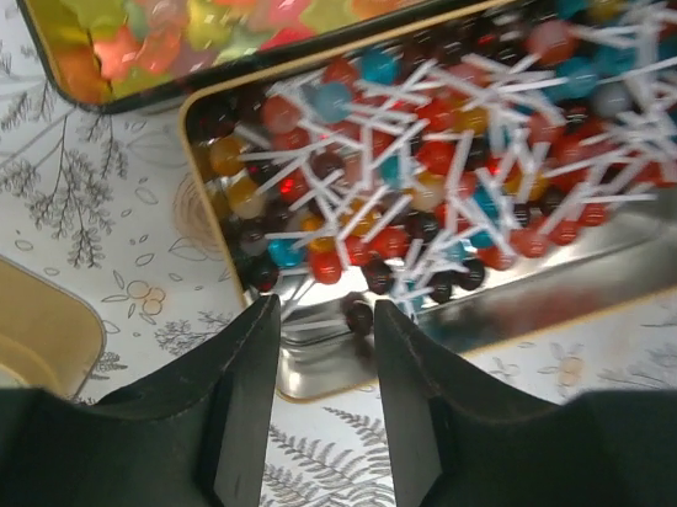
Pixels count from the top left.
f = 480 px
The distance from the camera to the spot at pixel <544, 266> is 22 cm.
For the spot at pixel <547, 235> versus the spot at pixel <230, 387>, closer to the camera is the spot at pixel <230, 387>.
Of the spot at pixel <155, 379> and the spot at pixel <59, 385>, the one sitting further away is the spot at pixel <59, 385>.
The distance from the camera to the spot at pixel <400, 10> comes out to 14 cm.
